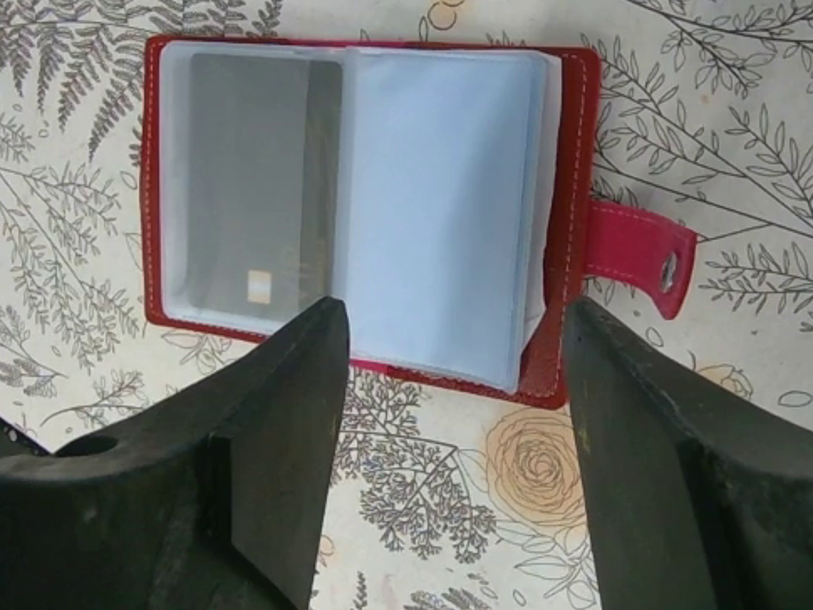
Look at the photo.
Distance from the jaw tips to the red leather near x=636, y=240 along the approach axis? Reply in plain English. The axial distance from the jaws to the red leather near x=636, y=240 is 3.9 cm.
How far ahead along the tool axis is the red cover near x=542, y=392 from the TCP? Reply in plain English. Ignoring sideways offset, the red cover near x=542, y=392 is ahead of the fingertips along the tool axis by 1.8 cm.
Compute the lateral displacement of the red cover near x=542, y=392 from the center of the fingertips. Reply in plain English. Relative to the jaws, the side-to-side position of the red cover near x=542, y=392 is 2.6 cm right.
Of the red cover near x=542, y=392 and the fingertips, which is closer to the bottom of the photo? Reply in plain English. The red cover near x=542, y=392 is closer to the bottom edge than the fingertips.
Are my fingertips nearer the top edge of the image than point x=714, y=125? No.
